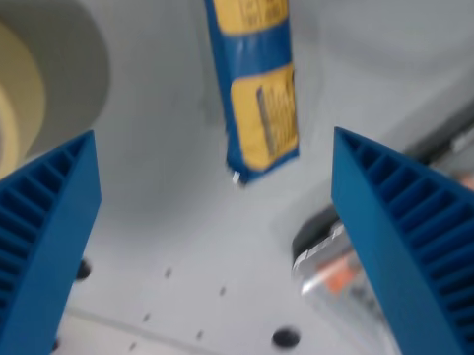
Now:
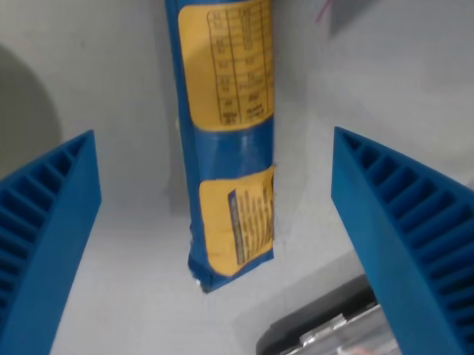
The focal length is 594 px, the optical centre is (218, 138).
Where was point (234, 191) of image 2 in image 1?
[260, 87]
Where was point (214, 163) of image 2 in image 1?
[241, 62]
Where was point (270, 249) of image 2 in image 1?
[296, 146]
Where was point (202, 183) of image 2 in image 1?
[233, 84]
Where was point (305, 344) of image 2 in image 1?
[334, 236]
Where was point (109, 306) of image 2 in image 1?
[161, 215]
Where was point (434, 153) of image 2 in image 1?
[433, 47]
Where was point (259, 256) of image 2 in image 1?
[287, 151]
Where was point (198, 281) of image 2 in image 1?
[236, 176]
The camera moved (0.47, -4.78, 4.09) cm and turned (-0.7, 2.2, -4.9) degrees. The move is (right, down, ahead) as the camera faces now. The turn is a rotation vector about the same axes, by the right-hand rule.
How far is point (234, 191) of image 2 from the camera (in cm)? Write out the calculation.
Same point in image 1: (260, 87)
Lens distortion: small
Corrected for the turn = (260, 87) rotated by (0.7, -2.2, 4.9) degrees = (242, 83)
Parallax in y = 83 - 191 = -108 px
Pixels from centre = 83 - 138 = -55 px
Depth = (focal length × move down - pixels from centre × move ahead) / parallax = (594 × (-4.78) - (-55) × 4.09) / (-108) = (-2839.32 - (-224.95)) / (-108) = -2614.37 / (-108) = 24.2 cm
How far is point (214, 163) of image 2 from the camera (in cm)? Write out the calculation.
Same point in image 1: (241, 62)
Lens distortion: small
Corrected for the turn = (241, 62) rotated by (0.7, -2.2, 4.9) degrees = (225, 56)
Parallax in y = 56 - 163 = -107 px
Pixels from centre = 56 - 138 = -82 px
Depth = (focal length × move down - pixels from centre × move ahead) / parallax = (594 × (-4.78) - (-82) × 4.09) / (-107) = (-2839.32 - (-335.38)) / (-107) = -2503.94 / (-107) = 23.4 cm
